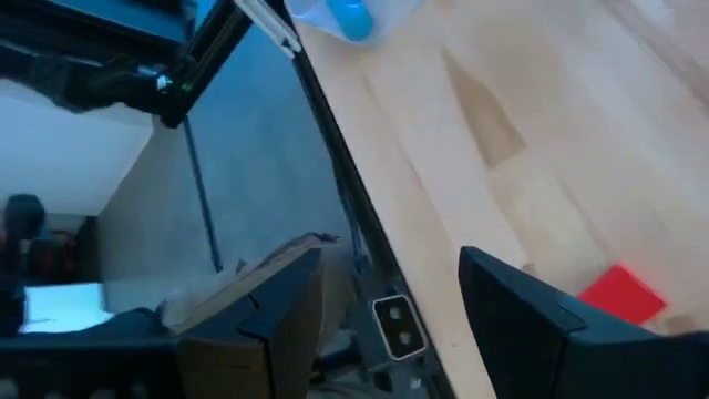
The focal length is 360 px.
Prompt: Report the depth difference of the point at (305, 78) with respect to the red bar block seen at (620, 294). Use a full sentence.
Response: From the viewpoint, the point at (305, 78) is farther than the red bar block seen at (620, 294) by approximately 20.5 cm.

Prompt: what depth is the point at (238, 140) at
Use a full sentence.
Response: The z-distance from the camera to the point at (238, 140) is 197.0 cm.

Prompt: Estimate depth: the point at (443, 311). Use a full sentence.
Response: The camera is separated from the point at (443, 311) by 27.5 cm.

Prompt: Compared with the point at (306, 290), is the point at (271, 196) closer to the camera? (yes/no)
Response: no

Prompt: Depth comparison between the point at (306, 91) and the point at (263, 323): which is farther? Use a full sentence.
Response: Between the point at (306, 91) and the point at (263, 323), the one lying at greater depth is the point at (306, 91).

